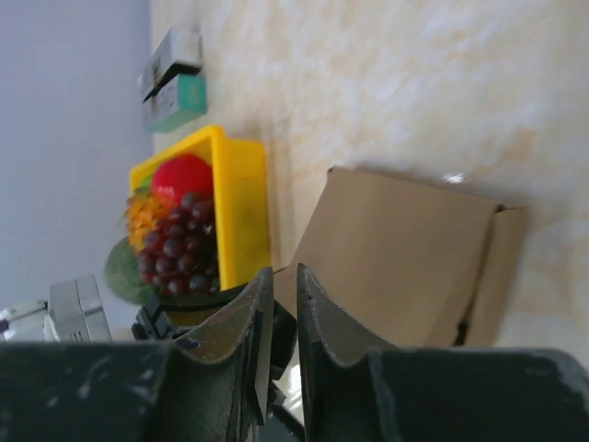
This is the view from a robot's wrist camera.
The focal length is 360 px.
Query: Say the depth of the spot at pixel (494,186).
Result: 20 centimetres
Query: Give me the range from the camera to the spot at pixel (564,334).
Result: 18 centimetres
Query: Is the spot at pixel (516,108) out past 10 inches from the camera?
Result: Nope
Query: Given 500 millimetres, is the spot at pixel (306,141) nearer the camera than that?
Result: Yep
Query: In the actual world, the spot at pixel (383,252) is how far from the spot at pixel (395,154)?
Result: 8 centimetres
